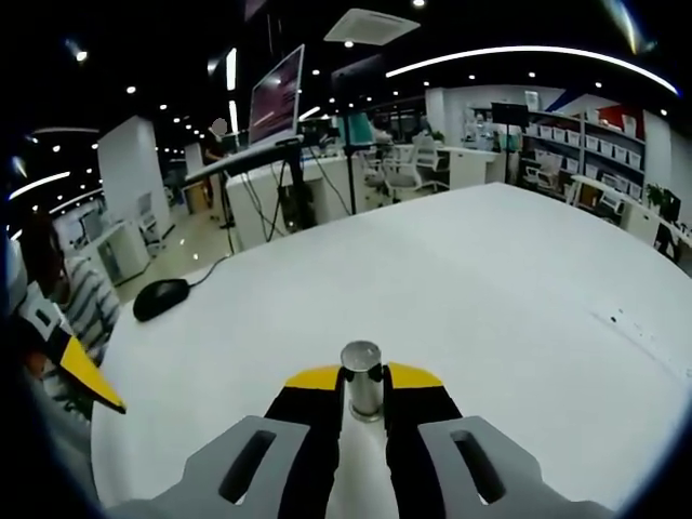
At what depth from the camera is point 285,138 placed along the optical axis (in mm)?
391

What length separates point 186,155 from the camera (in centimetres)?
376.2

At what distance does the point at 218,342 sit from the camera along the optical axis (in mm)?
193

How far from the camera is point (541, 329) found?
0.533 feet

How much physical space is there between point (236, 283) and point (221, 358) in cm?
13.1

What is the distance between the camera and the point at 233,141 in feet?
13.532

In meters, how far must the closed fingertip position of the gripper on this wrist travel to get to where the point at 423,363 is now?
0.061

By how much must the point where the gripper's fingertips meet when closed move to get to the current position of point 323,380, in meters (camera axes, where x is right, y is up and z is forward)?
(-0.018, 0.013, -0.038)

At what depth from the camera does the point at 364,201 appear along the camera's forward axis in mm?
2279

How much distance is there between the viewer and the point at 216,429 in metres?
0.113

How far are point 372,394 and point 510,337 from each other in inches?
5.45

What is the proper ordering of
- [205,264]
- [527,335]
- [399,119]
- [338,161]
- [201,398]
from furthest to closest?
[399,119] > [205,264] > [338,161] > [527,335] > [201,398]

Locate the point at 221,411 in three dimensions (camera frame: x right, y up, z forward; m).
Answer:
(-0.105, -0.114, 0.127)

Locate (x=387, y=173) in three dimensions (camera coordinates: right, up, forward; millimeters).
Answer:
(282, 836, 1982)

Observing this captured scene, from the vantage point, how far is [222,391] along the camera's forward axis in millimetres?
143

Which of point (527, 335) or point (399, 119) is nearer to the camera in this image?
point (527, 335)

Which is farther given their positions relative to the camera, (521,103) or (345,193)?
(521,103)

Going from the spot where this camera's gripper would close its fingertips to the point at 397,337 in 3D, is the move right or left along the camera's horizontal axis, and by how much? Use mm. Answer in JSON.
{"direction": "right", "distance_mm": 31}

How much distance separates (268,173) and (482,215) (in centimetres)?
168.4

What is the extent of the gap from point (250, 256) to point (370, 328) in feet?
0.829

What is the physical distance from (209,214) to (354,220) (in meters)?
4.622

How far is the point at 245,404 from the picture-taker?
136 mm

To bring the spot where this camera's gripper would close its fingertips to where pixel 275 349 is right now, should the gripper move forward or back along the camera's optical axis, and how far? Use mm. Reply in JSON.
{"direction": "forward", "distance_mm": 60}

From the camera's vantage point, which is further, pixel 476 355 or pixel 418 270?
pixel 418 270

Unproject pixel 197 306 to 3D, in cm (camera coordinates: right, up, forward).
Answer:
(-20.9, -5.5, 24.5)

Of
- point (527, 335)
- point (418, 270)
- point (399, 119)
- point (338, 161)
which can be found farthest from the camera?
point (399, 119)

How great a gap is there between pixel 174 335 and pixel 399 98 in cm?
639.7
